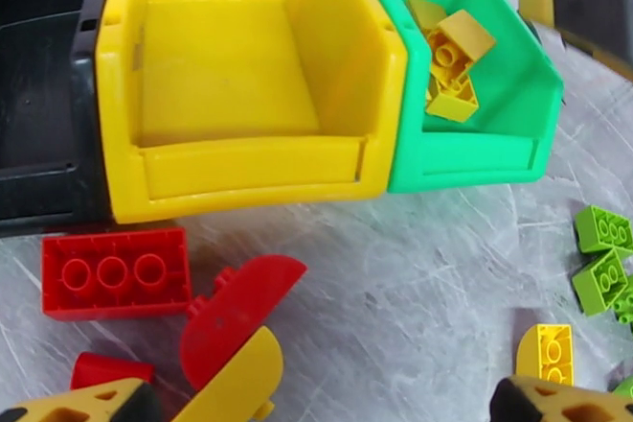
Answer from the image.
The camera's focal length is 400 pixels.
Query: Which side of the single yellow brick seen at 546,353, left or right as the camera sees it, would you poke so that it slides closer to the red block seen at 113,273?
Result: Right
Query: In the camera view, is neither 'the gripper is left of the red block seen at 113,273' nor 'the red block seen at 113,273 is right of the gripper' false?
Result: No
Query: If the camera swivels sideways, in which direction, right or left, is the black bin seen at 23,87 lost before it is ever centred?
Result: Right
